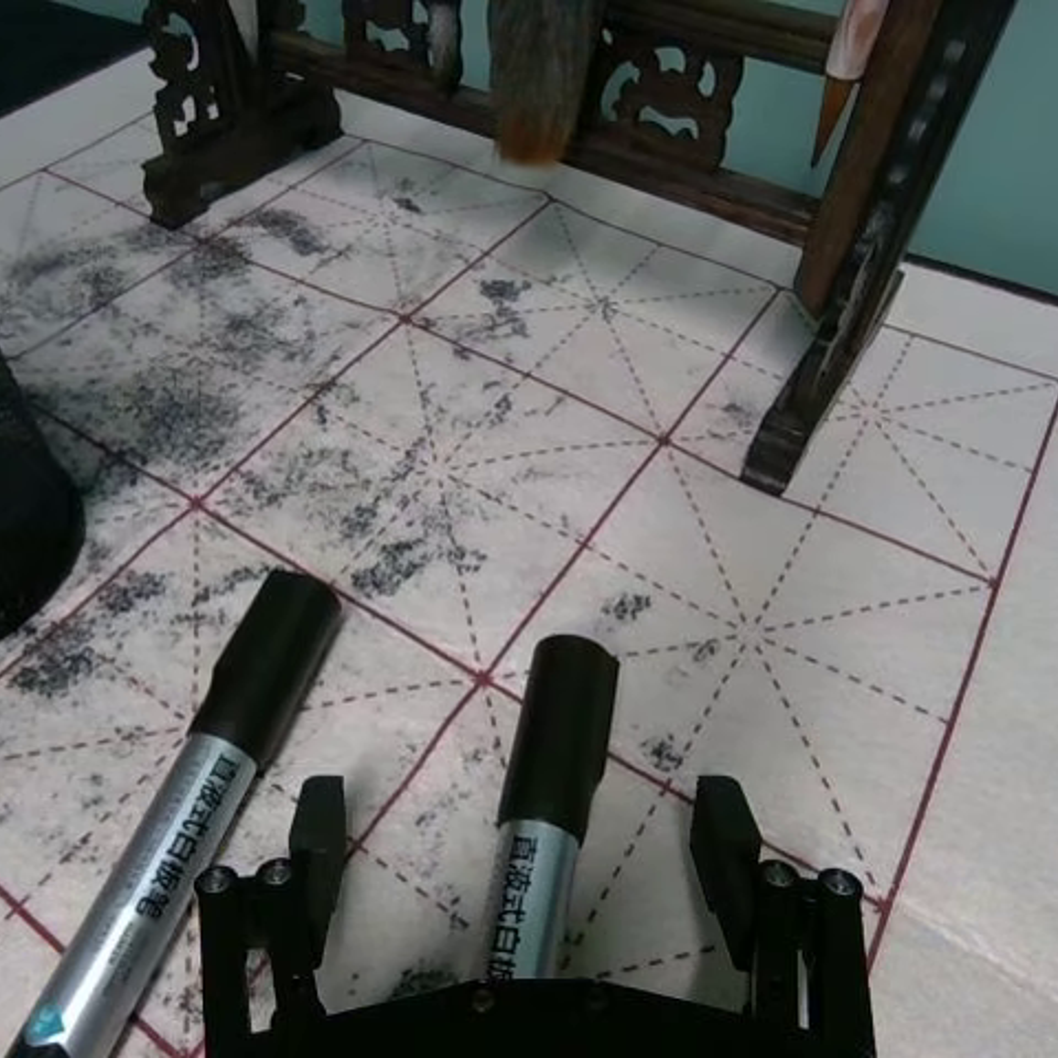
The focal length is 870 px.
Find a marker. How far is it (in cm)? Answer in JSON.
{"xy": [272, 660], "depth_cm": 20.0}
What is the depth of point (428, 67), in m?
0.289
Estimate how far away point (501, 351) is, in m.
0.295
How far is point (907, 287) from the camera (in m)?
0.321
